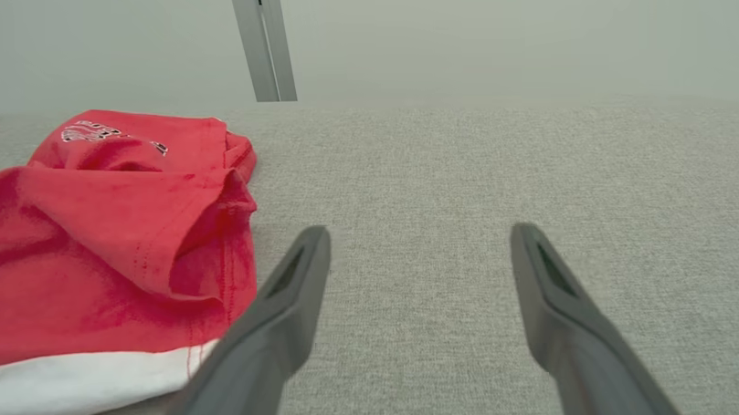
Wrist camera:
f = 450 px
Find the distance between the point at [434, 399] and the camera. In centimeters, please. Tell me briefly.
I'd say 19cm.
How do the point at [89, 201] and the point at [396, 179] compare, which is closer to the camera? Tell me briefly.
The point at [89, 201], it seems.
Give the depth of the point at [199, 216] relative to the camera. In centimeters, please. Tell me briefly.
The point at [199, 216] sits about 22cm away.
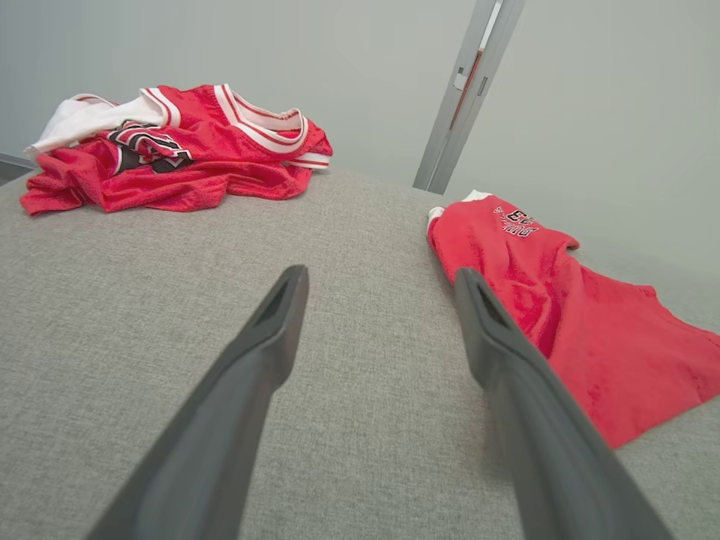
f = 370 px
Find the distance between the point at [192, 231] and the camera. In centimeters, please. Tell me briefly.
I'd say 28cm.
How do the point at [117, 449] and the point at [29, 297] compare, which is closer to the camera? Tell me briefly.
The point at [117, 449], it seems.
Give the depth of the point at [189, 373] relative to the camera. In centimeters, please. Tell me briefly.
The point at [189, 373] sits about 20cm away.
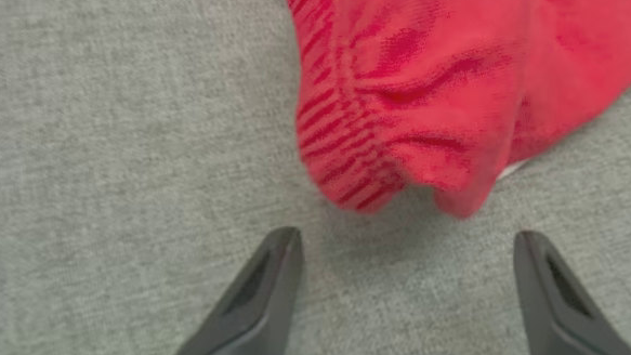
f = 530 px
Find the distance between the point at [11, 244] and the camera. In centimeters, please. Tell me briefly.
I'd say 11cm.
How do the point at [344, 188] and the point at [162, 123] compare, which is closer to the camera? Tell me briefly.
The point at [344, 188], it seems.
Give the depth of the point at [541, 163] relative to the camera. In centimeters, please. Tell me briefly.
The point at [541, 163] sits about 13cm away.
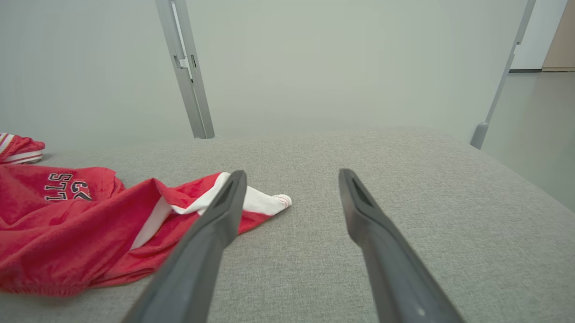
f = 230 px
Find the distance between the point at [337, 48] and the camera. In centimeters, please. Tell me briefly.
I'd say 67cm.
How do the point at [158, 208] and the point at [386, 276] compare, which is closer to the camera? Tell me briefly.
The point at [386, 276], it seems.
Give the depth of the point at [190, 24] relative to the camera. In centimeters, please. Tell me briefly.
The point at [190, 24] sits about 62cm away.
